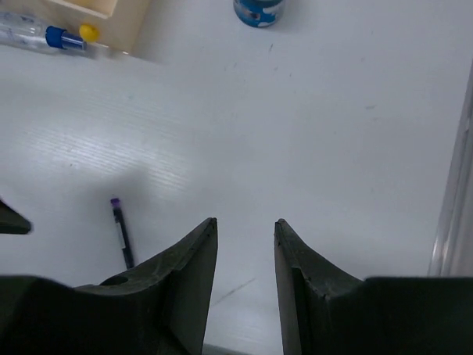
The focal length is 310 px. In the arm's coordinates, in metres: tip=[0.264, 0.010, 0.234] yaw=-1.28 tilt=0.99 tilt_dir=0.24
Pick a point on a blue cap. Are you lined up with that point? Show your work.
Blue cap: pixel (58, 38)
Where the gripper would land if it went straight down: (238, 222)
Offset right in the picture ≈ -0.206 m
Offset up in the picture ≈ 0.205 m
Picture right, in the arm's axes = (cos(yaw), sin(yaw)) = (cos(-1.28), sin(-1.28)) = (0.287, -0.958)
Picture up, in the arm's axes = (-sin(yaw), cos(yaw)) = (0.958, 0.287)
Move = offset right × picture right + offset up × picture up = -0.206 × (0.287, -0.958) + 0.205 × (0.958, 0.287) = (0.137, 0.256) m
New position = tip + move = (0.264, 0.010) + (0.137, 0.256) = (0.401, 0.266) m
Distance to move = √(0.137² + 0.256²) = 0.290 m
Lined up (within 0.02 m)? 0.290 ≥ 0.02, so no
